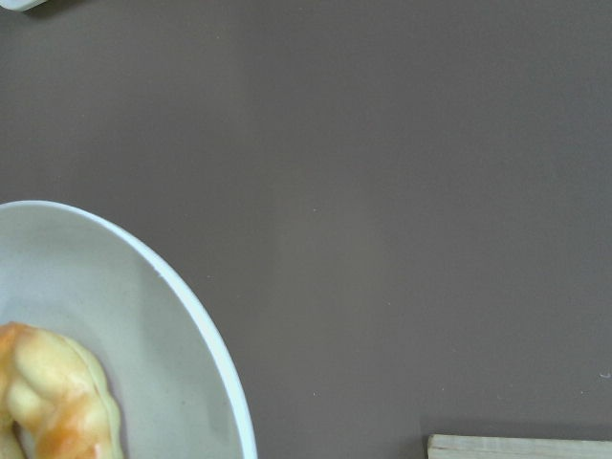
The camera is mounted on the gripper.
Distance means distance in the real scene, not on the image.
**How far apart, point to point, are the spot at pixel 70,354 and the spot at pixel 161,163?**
20.9 cm

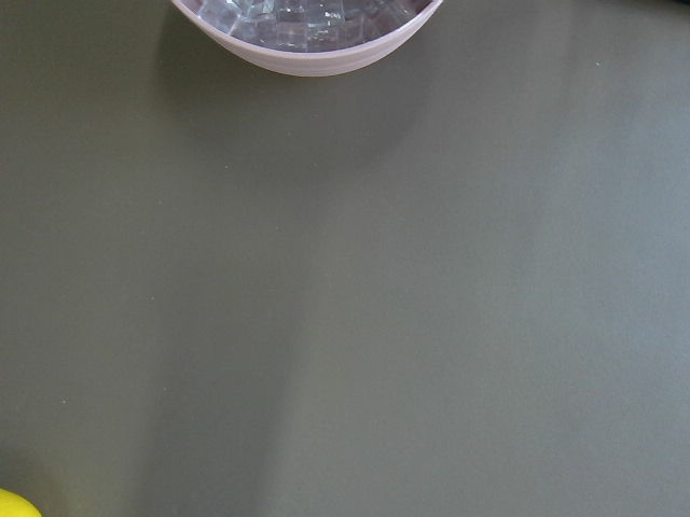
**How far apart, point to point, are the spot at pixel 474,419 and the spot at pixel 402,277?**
11.4 cm

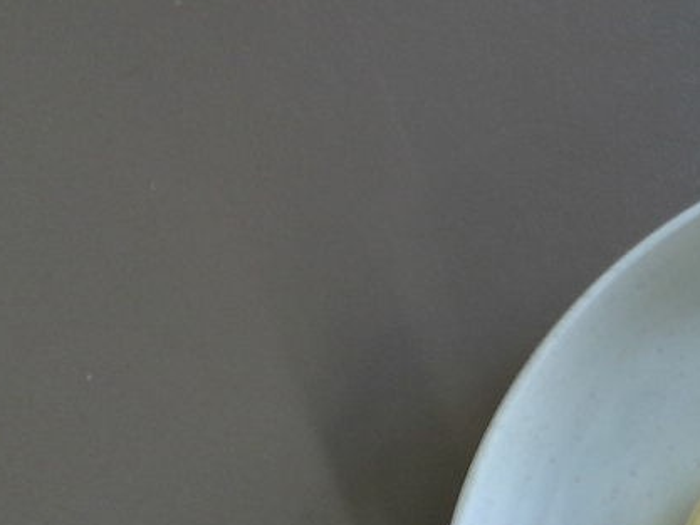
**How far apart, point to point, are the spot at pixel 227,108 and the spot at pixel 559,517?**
11.4 cm

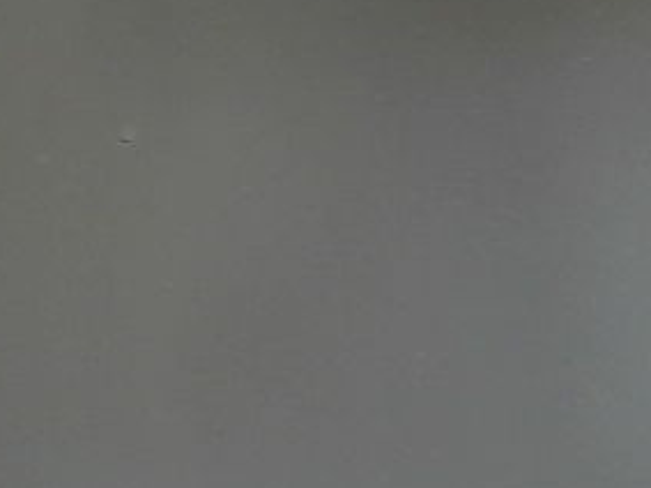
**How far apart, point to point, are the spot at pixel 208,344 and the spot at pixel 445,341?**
8.3 cm

